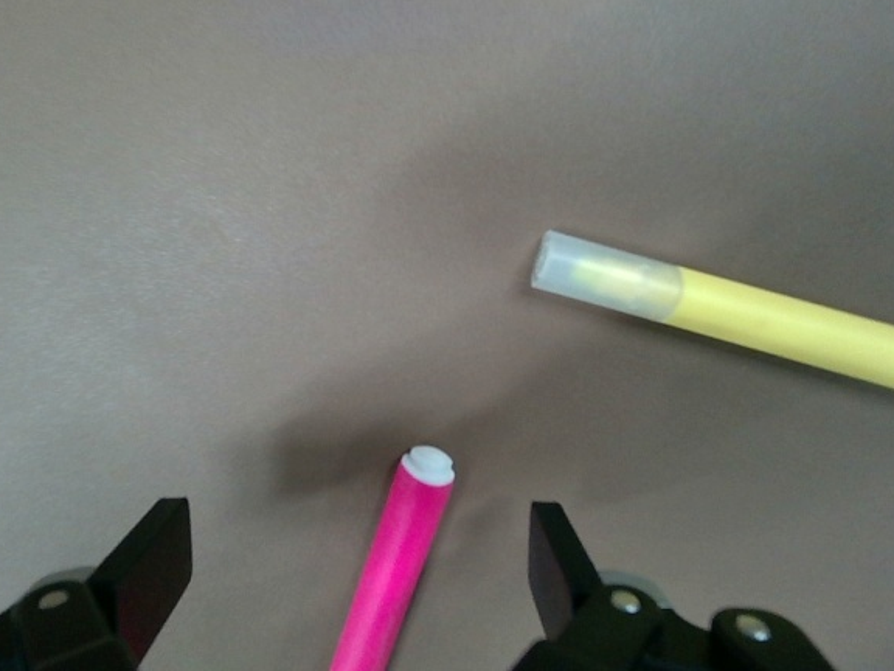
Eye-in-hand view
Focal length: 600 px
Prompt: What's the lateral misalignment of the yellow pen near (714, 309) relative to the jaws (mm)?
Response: 91mm to the right.

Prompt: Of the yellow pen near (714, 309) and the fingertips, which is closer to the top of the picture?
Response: The yellow pen near (714, 309).

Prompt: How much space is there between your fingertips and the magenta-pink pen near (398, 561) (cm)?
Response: Approximately 1.8cm.

